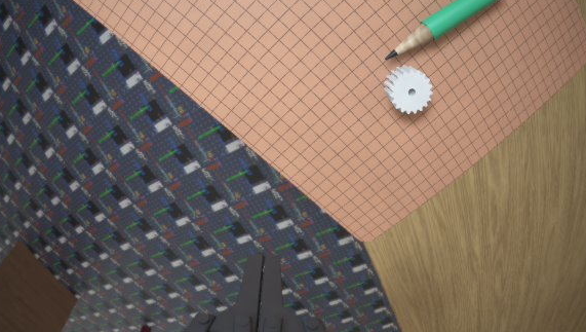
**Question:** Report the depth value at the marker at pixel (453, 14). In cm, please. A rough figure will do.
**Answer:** 19 cm, roughly.

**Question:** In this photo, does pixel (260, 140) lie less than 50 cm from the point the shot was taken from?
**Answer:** yes

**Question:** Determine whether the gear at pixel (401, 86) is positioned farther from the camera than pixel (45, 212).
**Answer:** no

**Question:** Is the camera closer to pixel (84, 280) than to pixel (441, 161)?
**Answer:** no

